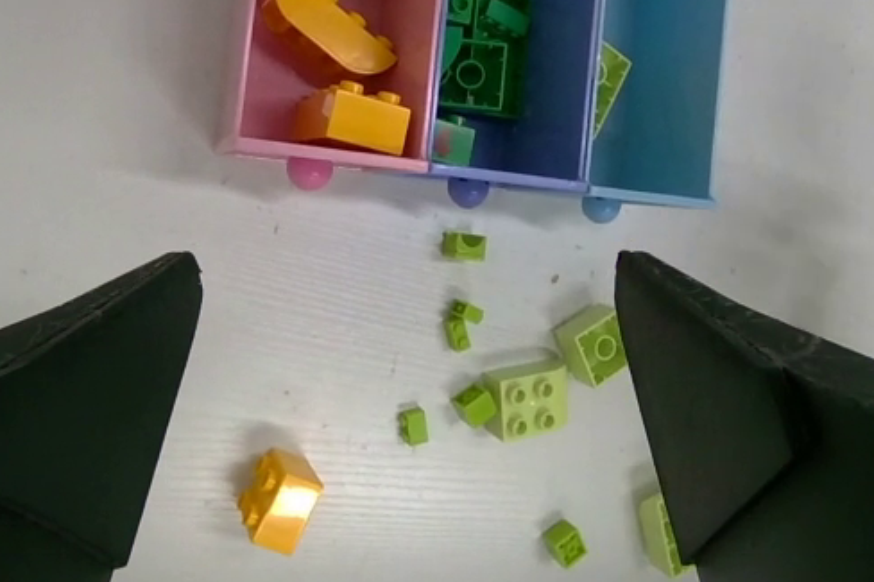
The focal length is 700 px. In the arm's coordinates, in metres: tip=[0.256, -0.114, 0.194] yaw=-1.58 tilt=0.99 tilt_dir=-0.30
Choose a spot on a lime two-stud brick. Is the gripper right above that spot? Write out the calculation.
Lime two-stud brick: pixel (565, 547)
Going straight down, the gripper lands at: (256, 241)
Gap right in the picture ≈ 0.163 m
Gap up in the picture ≈ -0.168 m
Picture right, in the arm's axes = (cos(yaw), sin(yaw)) = (cos(-1.58), sin(-1.58)) = (-0.009, -1.000)
Picture up, in the arm's axes = (-sin(yaw), cos(yaw)) = (1.000, -0.009)
Move = gap right × picture right + gap up × picture up = 0.163 × (-0.009, -1.000) + (-0.168) × (1.000, -0.009) = (-0.169, -0.161) m
Target = tip + move = (0.256, -0.114) + (-0.169, -0.161) = (0.087, -0.275) m
Distance to move = √((-0.169)² + (-0.161)²) = 0.233 m
Lined up (within 0.02 m)? 0.233 ≥ 0.02, so no
